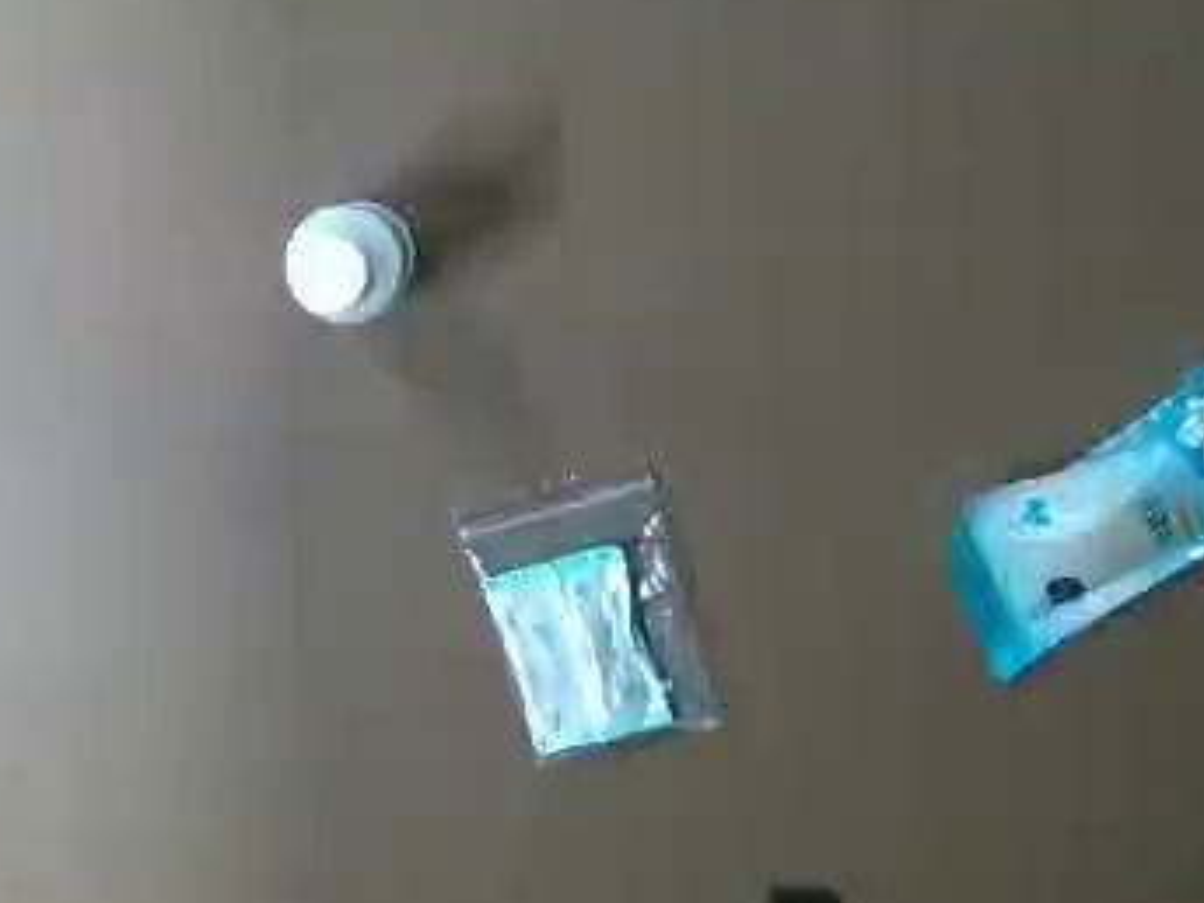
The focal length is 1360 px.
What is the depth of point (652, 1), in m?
0.557
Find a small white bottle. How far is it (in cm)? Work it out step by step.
Pixel: (351, 257)
Endpoints: (285, 262), (414, 262)
Size in pixels = 414 - 285 = 129 px
Real size ~ 5.2 cm
Distance = focal length * real size / size in pixels = 1360 * 5.2 / 129 = 54.8 cm
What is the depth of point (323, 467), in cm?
60.7
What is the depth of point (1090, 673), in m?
0.602
